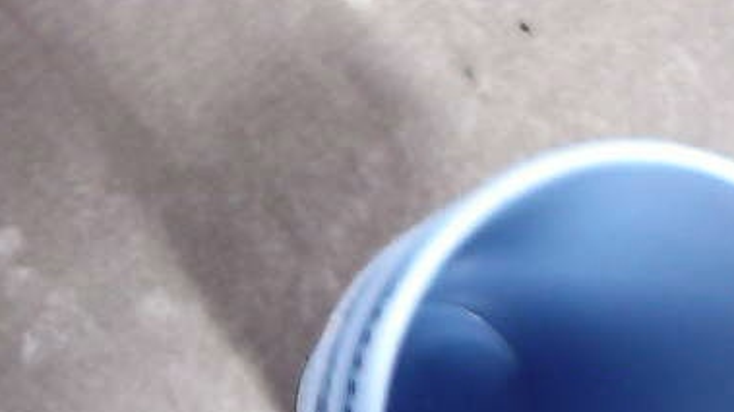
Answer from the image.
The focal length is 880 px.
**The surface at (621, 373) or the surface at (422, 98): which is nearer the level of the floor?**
It's the surface at (422, 98).

